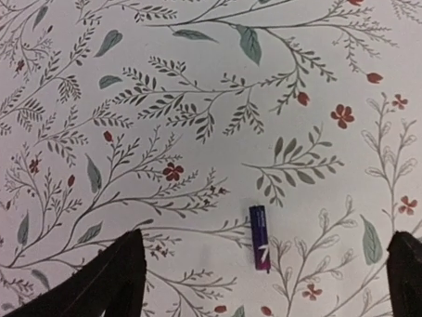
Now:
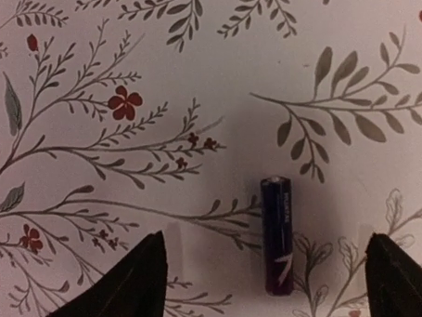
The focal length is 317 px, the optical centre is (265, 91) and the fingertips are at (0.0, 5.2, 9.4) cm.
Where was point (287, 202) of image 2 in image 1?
[263, 216]
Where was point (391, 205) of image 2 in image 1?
[322, 218]
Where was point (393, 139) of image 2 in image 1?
[319, 182]
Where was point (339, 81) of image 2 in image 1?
[287, 154]
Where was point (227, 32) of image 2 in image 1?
[228, 132]
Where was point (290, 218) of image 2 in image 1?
[265, 225]
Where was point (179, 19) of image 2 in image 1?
[201, 126]
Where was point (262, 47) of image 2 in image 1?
[246, 140]
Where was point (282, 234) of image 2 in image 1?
[261, 233]
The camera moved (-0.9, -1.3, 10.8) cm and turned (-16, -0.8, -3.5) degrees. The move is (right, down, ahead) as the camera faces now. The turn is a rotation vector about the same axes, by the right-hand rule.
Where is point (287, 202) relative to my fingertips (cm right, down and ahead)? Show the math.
Match in image 1: (263, 216)
Lens distortion: too large to triangulate
Estimated depth ≈ 10.1 cm
Right of the camera ≈ 0.7 cm
Down from the camera ≈ 3.7 cm
From the fingertips = (right, down, depth) − fingertips = (0.7, 3.7, 10.1) − (0.0, 5.2, 9.4) = (0.7, -1.5, 0.7) cm
Would the fingertips close on that exact spot? maybe
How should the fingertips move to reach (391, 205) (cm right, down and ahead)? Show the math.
Match in image 1: (322, 218)
Lens distortion: large, but it mostly cancels out here
Without the rotation = (322, 218) rotated by (16, 0.8, 3.5) degrees = (318, 127)
Disparity in y = 127 − 205 = -78 px
Pixels from centre = 127 − 91 = 36 px
Depth = (focal length × move down − pixels from centre × move ahead) / disparity = (317 × (-1.3) − 36 × 10.8) / (-78) = (-412.1 − 388.8) / (-78) = -800.9 / (-78) = 10.3 cm
Right of the camera ≈ 4.5 cm
Down from the camera ≈ 4.1 cm
From the fingertips = (right, down, depth) − fingertips = (4.5, 4.1, 10.3) − (0.0, 5.2, 9.4) = (4.5, -1.1, 0.9) cm
Would the fingertips close on that exact spot? maybe
